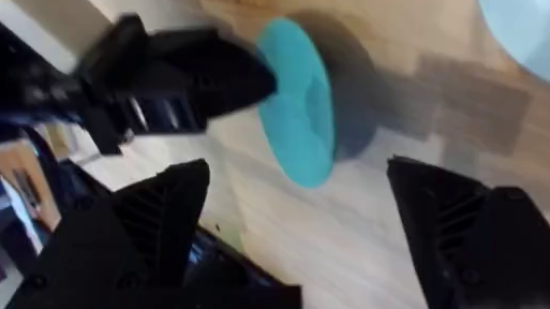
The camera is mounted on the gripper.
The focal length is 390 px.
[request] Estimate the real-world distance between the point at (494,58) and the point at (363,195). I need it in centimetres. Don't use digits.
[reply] fourteen centimetres
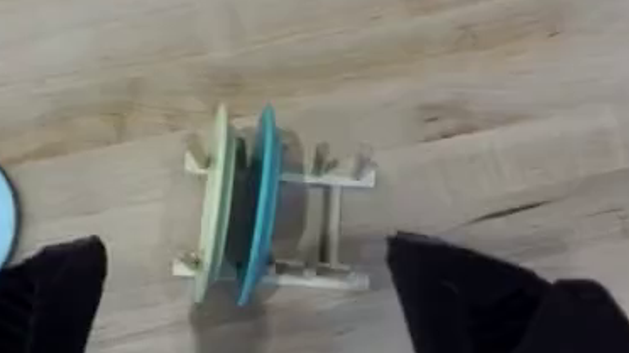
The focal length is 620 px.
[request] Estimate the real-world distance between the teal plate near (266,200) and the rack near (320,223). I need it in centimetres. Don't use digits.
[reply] twelve centimetres
